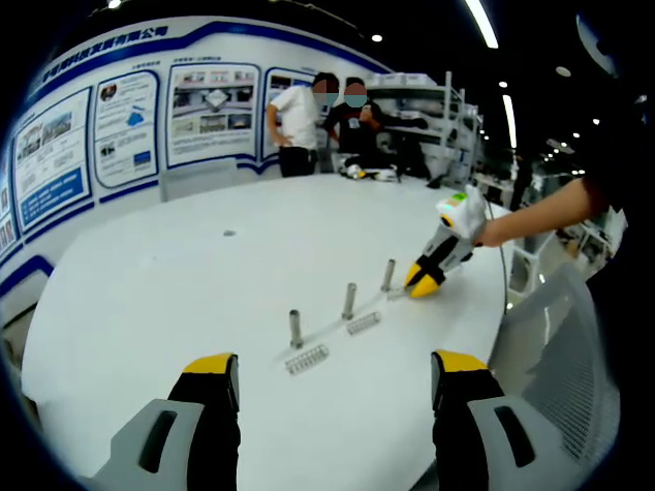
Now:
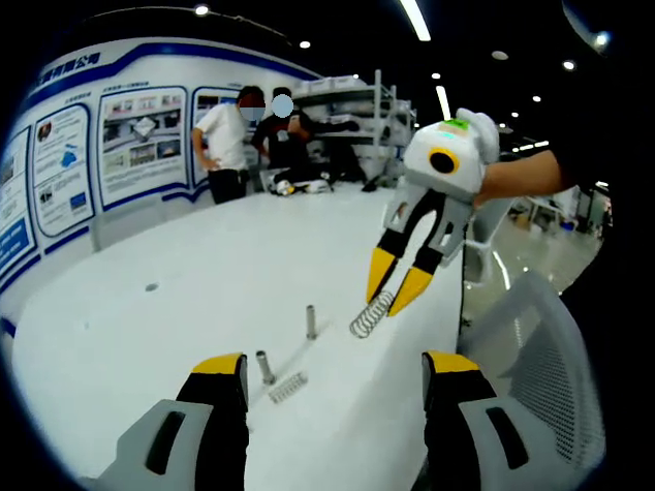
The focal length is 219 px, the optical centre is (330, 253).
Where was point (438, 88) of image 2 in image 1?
[505, 97]
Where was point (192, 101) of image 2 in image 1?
[265, 80]
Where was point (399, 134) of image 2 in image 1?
[465, 139]
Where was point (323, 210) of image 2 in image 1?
[388, 197]
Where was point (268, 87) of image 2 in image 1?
[341, 75]
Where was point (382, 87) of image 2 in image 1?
[452, 89]
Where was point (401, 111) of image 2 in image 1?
[468, 115]
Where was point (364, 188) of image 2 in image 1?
[428, 184]
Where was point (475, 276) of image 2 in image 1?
[519, 285]
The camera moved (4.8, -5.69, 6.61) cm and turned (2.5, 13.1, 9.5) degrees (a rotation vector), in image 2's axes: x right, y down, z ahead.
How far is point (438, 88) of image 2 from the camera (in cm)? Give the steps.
In image 1: (505, 97)
Lens distortion: too large to triangulate
Estimated depth: about 331.8 cm
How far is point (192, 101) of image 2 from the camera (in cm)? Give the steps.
In image 1: (265, 80)
Lens distortion: too large to triangulate
Estimated depth: about 148.4 cm
